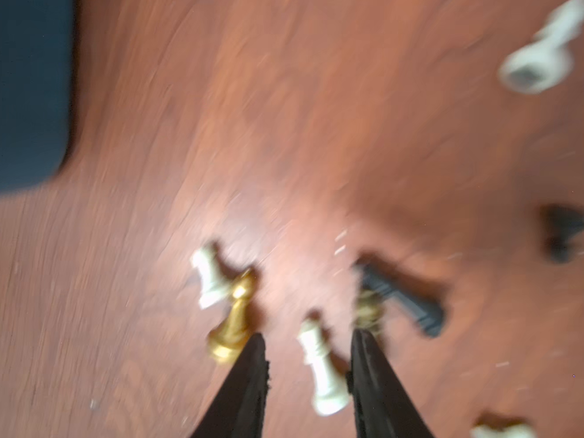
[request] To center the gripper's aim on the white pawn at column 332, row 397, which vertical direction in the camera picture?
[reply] Down.
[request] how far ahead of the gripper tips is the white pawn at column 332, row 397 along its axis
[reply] 1.1 inches.
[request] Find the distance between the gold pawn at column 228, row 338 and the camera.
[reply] 6.3 inches.
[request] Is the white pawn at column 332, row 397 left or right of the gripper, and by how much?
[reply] Right: 0.3 inches.
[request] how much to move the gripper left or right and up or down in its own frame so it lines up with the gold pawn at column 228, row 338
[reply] Left: 1.8 inches, then down: 2.1 inches.
